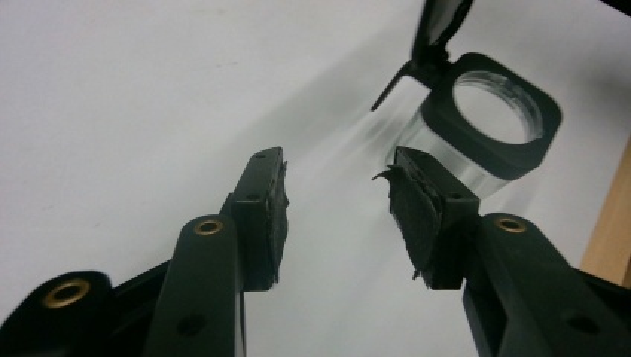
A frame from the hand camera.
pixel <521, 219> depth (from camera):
74 mm
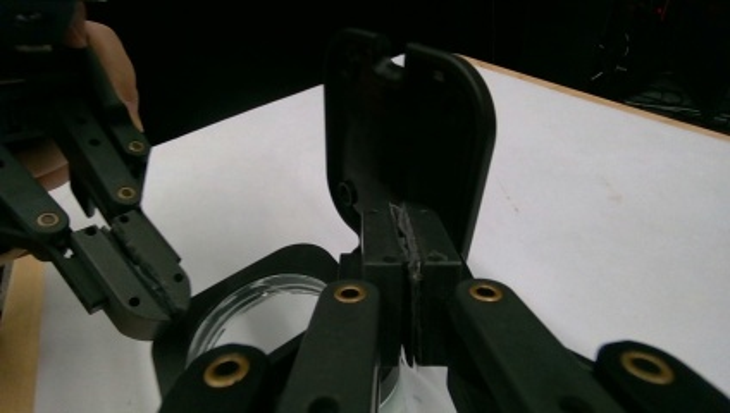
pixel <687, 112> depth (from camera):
1352 mm
